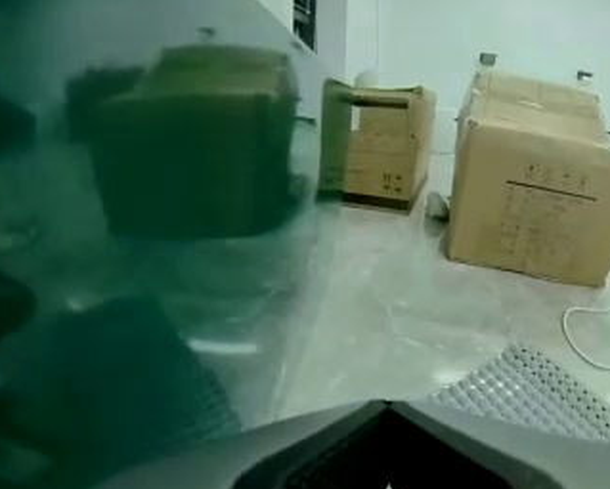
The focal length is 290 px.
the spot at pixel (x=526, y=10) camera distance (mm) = 1851
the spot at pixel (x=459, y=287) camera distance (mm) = 737
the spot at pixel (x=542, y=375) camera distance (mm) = 436
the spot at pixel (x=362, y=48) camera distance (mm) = 1976
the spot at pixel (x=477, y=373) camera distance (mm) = 486
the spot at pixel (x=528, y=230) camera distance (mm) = 680
